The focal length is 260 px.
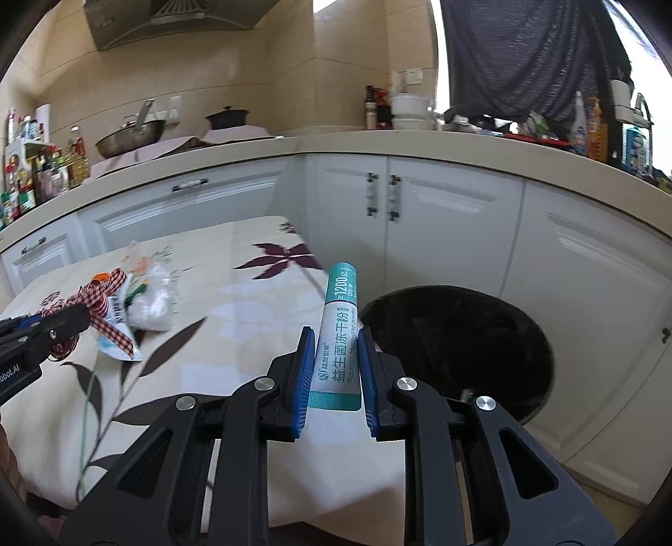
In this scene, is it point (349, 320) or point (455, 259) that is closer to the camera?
point (349, 320)

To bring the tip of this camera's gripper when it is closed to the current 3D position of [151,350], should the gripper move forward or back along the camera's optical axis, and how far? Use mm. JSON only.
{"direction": "forward", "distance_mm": 55}

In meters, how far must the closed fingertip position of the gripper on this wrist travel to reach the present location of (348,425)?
0.06

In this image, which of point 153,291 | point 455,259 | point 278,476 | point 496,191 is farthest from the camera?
point 455,259

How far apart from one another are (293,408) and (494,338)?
392 millimetres

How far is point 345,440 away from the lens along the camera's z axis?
0.13 m

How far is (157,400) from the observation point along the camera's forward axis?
0.455 feet

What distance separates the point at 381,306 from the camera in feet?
1.21

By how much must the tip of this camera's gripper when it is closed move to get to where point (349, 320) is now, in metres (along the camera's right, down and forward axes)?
(0.005, -0.011, 0.004)

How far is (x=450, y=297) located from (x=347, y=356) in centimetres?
33.2

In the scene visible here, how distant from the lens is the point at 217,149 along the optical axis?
0.67 m

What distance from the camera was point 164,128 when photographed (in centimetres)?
74.7

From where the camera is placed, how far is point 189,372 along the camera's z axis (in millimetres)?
168

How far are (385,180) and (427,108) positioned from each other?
57.2 centimetres

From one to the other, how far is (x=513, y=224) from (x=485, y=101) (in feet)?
2.52

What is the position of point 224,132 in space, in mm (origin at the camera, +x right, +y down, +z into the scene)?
(-415, -509, 792)

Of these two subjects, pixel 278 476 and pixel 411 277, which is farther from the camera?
pixel 411 277

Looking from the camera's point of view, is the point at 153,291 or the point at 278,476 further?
the point at 153,291

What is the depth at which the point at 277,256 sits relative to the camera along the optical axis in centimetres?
34.8

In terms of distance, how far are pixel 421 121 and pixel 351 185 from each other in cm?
50.3

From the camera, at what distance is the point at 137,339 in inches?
7.62

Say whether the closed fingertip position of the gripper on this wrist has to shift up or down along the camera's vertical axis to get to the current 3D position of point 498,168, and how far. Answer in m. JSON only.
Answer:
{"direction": "up", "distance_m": 0.221}

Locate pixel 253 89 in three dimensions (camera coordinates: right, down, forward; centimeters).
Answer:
(-45.3, -98.5, 109.9)

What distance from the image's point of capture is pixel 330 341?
0.12 metres

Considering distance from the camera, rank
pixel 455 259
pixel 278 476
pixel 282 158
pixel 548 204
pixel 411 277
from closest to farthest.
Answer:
pixel 278 476 < pixel 548 204 < pixel 455 259 < pixel 411 277 < pixel 282 158

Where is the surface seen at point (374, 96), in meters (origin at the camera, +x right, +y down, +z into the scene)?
(0.156, -0.743, 0.915)

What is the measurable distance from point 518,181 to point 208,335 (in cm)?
52.7
